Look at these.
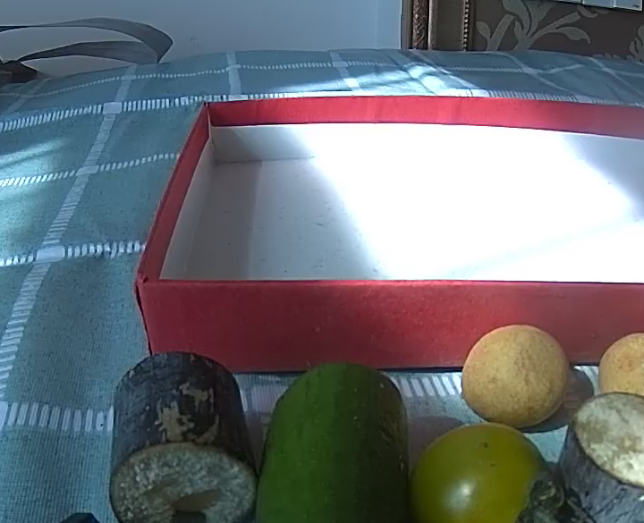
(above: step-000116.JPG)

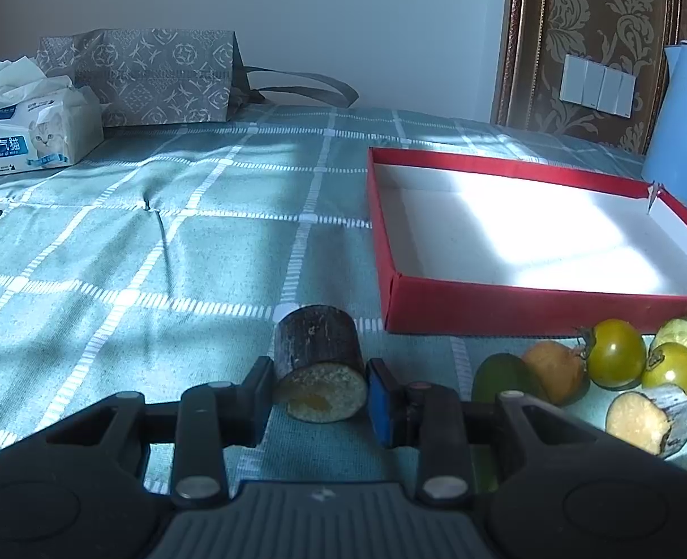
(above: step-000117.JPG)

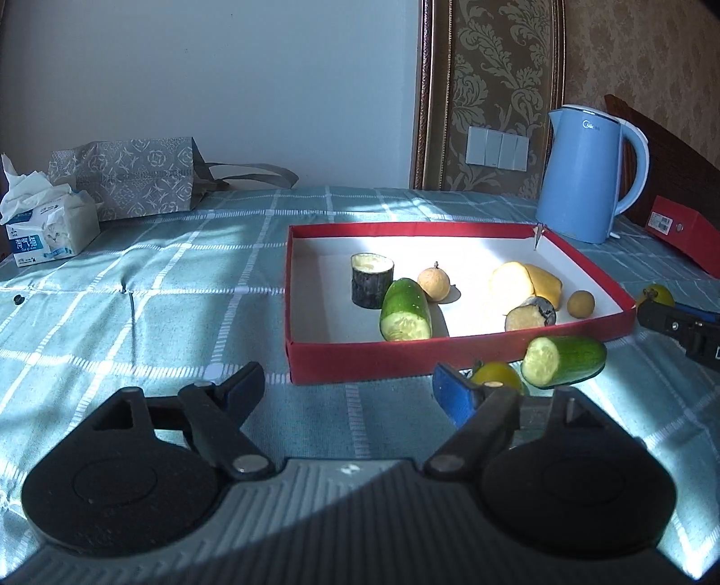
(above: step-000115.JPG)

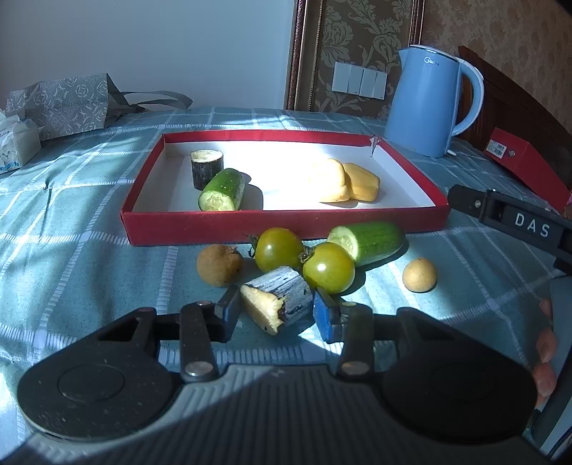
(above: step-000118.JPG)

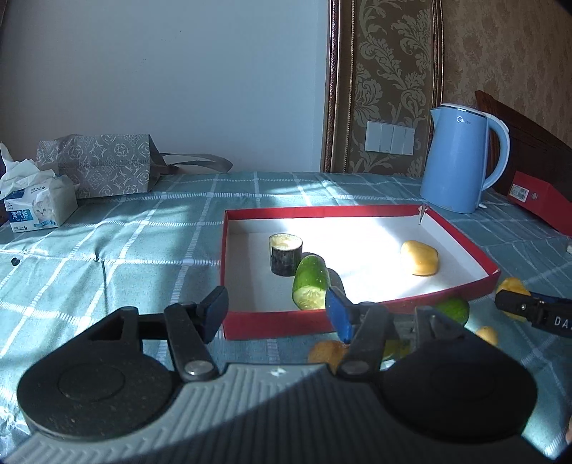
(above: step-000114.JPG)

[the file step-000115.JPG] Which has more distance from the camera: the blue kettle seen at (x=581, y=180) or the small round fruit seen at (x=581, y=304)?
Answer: blue kettle
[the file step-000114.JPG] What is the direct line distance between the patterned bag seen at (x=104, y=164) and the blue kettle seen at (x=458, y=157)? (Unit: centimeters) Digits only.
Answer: 73.7
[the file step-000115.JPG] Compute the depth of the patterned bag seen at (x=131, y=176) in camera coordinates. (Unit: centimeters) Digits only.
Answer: 43.0
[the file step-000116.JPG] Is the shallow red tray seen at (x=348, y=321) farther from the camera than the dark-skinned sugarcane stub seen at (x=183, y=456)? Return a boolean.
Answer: True
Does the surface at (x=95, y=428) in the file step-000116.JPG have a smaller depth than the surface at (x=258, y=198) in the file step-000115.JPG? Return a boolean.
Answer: True
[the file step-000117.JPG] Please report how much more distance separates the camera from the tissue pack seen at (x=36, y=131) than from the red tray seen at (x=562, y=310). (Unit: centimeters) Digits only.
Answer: 13.8
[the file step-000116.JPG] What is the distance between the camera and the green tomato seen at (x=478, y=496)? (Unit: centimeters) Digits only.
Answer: 12.6
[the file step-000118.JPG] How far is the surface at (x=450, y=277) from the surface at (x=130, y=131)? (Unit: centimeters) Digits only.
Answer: 54.0
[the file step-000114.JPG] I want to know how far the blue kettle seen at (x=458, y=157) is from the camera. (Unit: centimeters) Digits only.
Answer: 46.2
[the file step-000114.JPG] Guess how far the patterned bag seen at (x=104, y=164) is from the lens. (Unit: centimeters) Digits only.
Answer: 44.5
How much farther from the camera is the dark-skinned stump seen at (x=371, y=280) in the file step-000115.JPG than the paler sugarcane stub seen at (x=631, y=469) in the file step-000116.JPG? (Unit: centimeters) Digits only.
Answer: 12.9
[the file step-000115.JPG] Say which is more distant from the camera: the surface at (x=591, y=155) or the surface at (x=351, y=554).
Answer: surface at (x=591, y=155)
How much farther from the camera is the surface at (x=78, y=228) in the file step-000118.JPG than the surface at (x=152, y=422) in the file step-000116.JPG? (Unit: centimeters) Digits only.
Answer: 6.2
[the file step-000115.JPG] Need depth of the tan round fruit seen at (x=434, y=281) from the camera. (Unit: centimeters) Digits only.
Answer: 27.3
